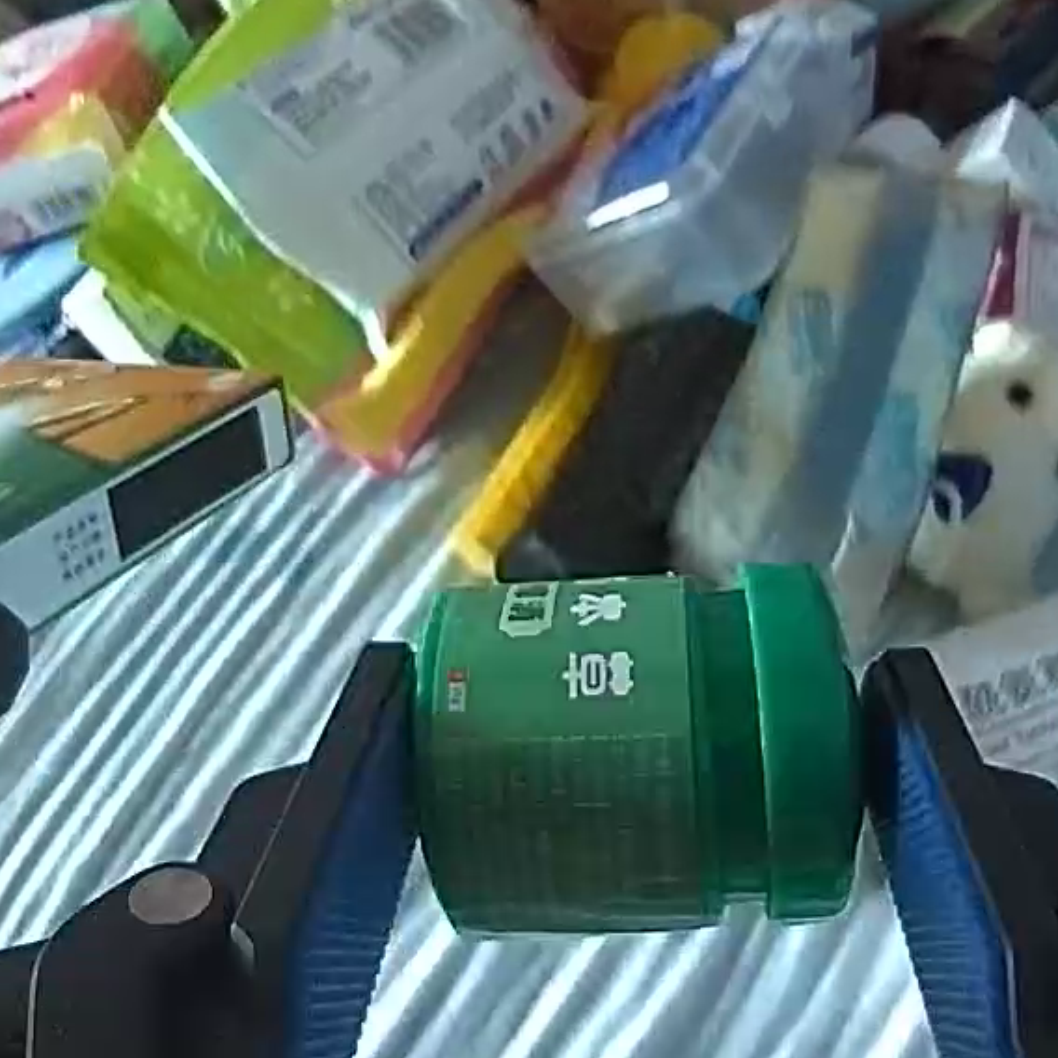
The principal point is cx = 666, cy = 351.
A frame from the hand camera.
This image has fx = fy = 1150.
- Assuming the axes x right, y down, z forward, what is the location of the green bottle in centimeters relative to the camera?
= (0.0, 3.4, 10.3)
